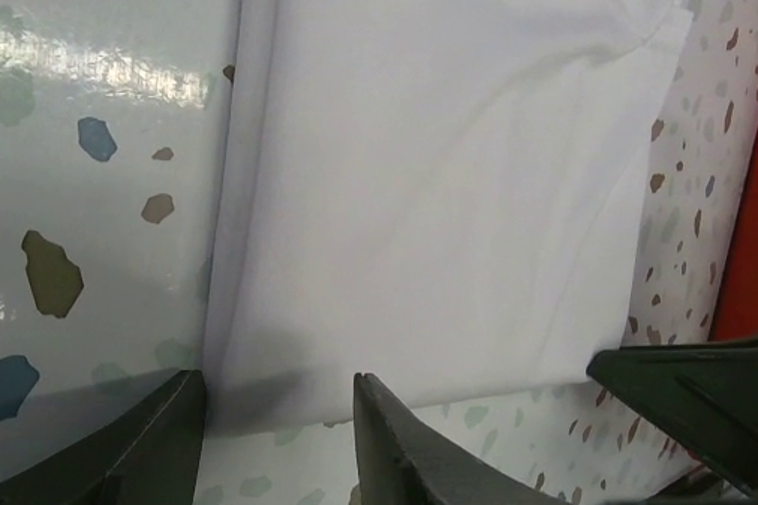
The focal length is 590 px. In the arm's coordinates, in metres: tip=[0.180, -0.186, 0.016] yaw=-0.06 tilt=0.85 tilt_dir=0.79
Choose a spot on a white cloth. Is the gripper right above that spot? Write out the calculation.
White cloth: pixel (453, 87)
Where the gripper would land: (263, 377)
Gap right in the image ≈ 0.071 m
Gap up in the image ≈ 0.076 m
Image right, in the arm's axes = (cos(yaw), sin(yaw)) = (cos(-0.06), sin(-0.06)) = (0.998, -0.060)
Image up, in the arm's axes = (-sin(yaw), cos(yaw)) = (0.060, 0.998)
Move = gap right × image right + gap up × image up = 0.071 × (0.998, -0.060) + 0.076 × (0.060, 0.998) = (0.075, 0.072) m
Target = tip + move = (0.180, -0.186) + (0.075, 0.072) = (0.255, -0.114) m
Distance to move = √(0.075² + 0.072²) = 0.104 m
Lined up (within 0.02 m)? 0.104 ≥ 0.02, so no
